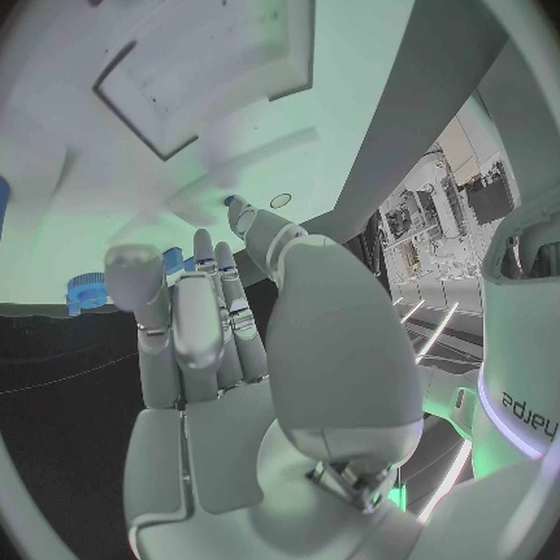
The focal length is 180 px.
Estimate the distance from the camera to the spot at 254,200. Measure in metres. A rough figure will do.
0.14
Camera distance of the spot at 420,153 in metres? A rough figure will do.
0.17
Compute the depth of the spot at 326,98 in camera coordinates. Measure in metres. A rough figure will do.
0.08
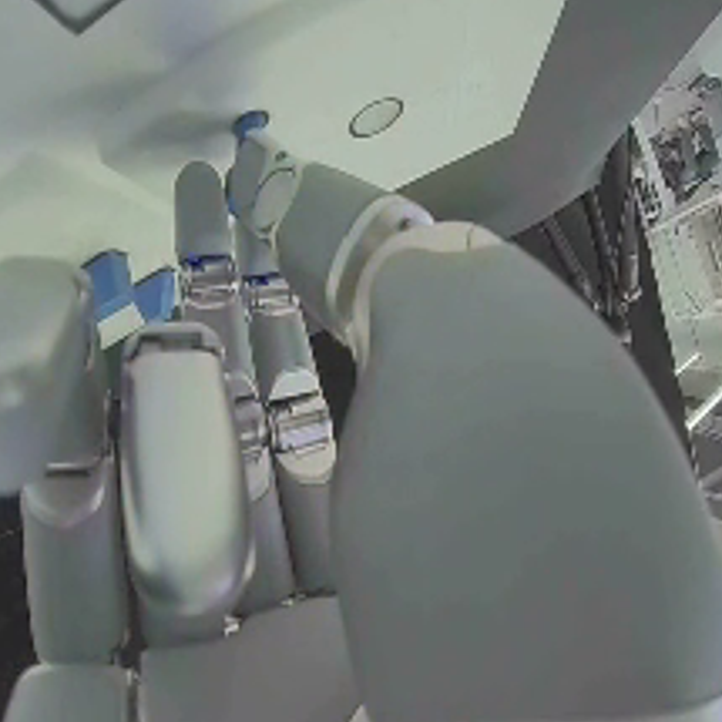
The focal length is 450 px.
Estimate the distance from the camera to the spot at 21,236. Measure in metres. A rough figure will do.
0.12
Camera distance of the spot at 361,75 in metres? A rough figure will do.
0.13
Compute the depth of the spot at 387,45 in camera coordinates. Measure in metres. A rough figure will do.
0.13
